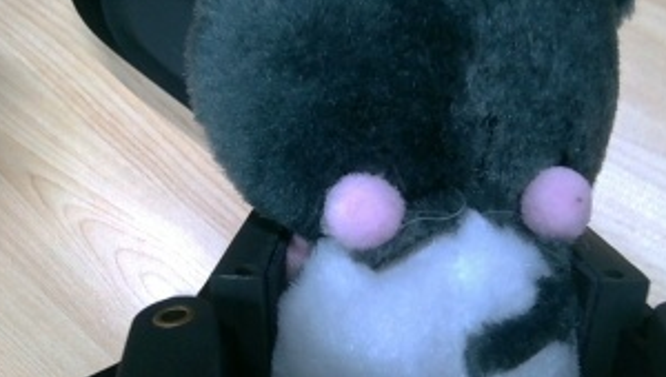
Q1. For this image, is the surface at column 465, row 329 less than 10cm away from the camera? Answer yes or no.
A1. Yes.

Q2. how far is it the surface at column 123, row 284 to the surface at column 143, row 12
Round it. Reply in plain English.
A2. 16cm or so.

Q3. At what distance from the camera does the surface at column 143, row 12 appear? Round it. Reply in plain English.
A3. That's 31cm.

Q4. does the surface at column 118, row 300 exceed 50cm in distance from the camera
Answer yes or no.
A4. No.

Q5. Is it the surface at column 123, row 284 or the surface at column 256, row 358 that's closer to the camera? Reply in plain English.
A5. It's the surface at column 256, row 358.

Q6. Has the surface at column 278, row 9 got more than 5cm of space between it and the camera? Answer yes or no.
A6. Yes.

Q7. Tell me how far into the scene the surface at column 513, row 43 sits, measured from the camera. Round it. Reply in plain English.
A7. Its depth is about 7cm.

